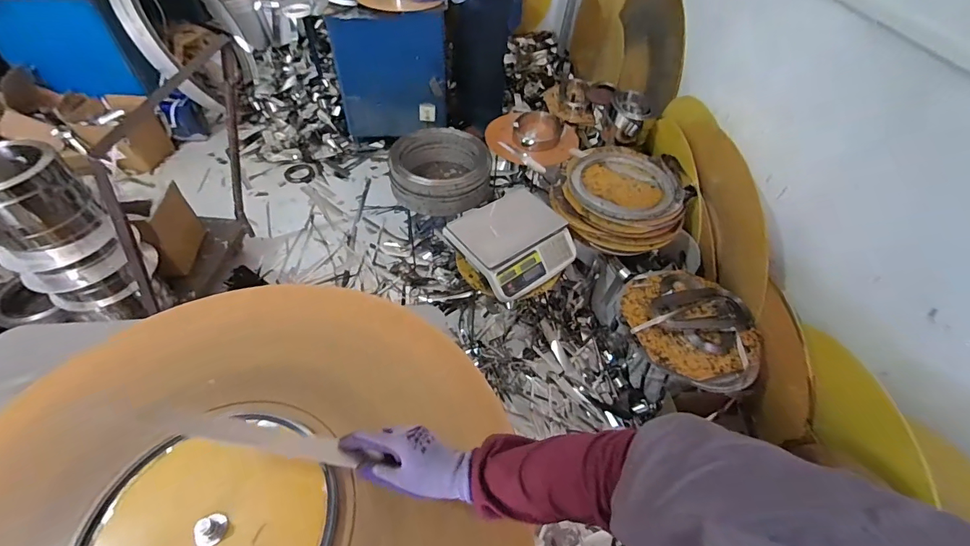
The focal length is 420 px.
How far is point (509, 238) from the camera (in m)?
1.28
